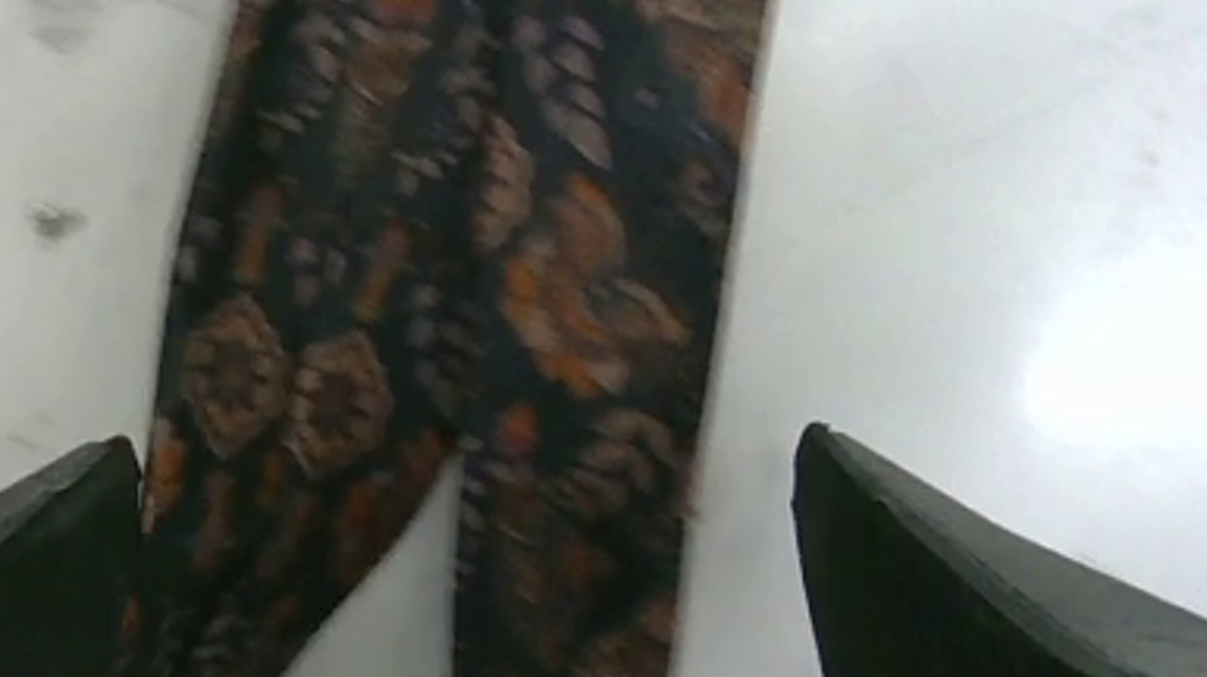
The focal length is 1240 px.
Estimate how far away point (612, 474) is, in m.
0.163
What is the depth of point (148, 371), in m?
0.186
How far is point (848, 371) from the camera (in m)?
0.161
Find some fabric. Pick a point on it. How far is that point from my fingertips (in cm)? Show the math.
Where the fingertips would meet: pixel (461, 466), depth ≈ 14.9 cm
Fabric: pixel (453, 236), depth ≈ 16.8 cm
Ahead = object depth - fingertip depth = 16.8 - 14.9 = 1.9 cm
Right of the fingertips ≈ -0.1 cm
Down from the fingertips ≈ -2.9 cm
Distance = √(ahead² + right² + down²) = √(1.9² + (-0.1)² + (-2.9)²) = 3.5 cm
